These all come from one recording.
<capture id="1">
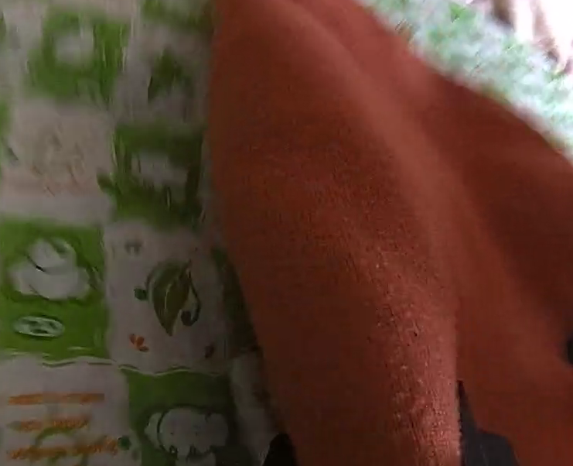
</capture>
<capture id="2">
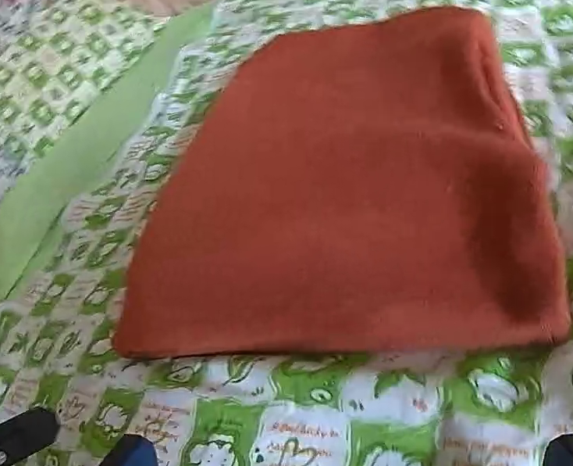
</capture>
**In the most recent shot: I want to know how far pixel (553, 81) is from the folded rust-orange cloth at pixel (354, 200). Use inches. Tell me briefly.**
Roughly 7.6 inches.

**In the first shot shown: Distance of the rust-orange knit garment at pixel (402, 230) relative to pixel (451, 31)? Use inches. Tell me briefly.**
Roughly 12.2 inches.

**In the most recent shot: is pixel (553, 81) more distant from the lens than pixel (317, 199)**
yes

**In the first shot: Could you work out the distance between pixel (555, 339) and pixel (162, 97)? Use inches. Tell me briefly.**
Just about 7.5 inches.

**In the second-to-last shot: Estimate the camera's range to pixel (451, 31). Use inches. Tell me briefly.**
Approximately 13.6 inches.

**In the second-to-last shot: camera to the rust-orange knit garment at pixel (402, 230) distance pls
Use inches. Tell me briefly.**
It's roughly 4.1 inches from the lens.

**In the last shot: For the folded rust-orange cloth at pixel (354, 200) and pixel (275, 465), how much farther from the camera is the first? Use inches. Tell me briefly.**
Estimated 1.6 inches.

